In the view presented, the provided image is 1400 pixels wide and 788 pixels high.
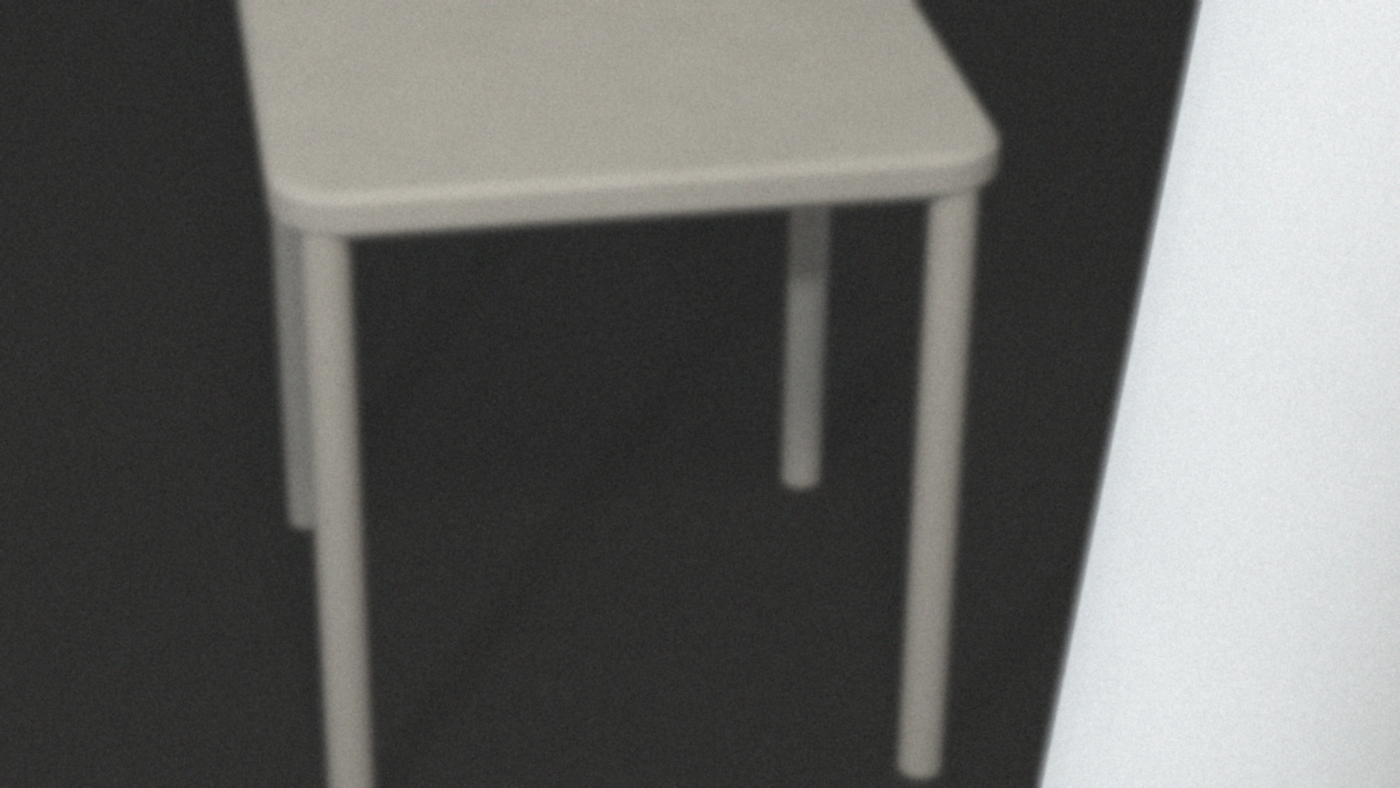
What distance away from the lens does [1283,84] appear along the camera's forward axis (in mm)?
283

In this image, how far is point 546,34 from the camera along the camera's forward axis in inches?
79.51

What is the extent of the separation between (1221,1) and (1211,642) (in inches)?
2.52

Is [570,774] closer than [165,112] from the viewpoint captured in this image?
Yes

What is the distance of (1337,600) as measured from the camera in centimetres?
30.1

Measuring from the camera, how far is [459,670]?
2.201 m

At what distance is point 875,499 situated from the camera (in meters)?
2.411

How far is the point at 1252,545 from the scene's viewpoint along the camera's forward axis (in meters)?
0.304

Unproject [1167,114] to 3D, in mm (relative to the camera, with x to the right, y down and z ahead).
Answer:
(453, -271, 3044)

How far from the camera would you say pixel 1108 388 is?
256.8cm

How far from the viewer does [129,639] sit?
222.9 cm

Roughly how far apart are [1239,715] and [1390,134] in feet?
0.217

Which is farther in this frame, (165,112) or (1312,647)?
(165,112)

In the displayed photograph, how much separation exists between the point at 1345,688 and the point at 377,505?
2110mm

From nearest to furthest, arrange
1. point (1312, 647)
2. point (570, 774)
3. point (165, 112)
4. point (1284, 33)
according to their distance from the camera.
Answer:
point (1284, 33) < point (1312, 647) < point (570, 774) < point (165, 112)

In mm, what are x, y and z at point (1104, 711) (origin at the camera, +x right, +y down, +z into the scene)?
(42, 33, 330)

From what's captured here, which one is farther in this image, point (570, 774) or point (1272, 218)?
point (570, 774)

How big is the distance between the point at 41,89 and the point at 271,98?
1195 millimetres

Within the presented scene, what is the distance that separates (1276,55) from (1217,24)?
1.2cm

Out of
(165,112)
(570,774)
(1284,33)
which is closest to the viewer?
(1284,33)

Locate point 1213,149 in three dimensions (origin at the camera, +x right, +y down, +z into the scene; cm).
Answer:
(4.8, -2.3, 29.5)

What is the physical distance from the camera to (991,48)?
317.8cm

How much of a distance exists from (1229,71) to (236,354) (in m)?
2.345
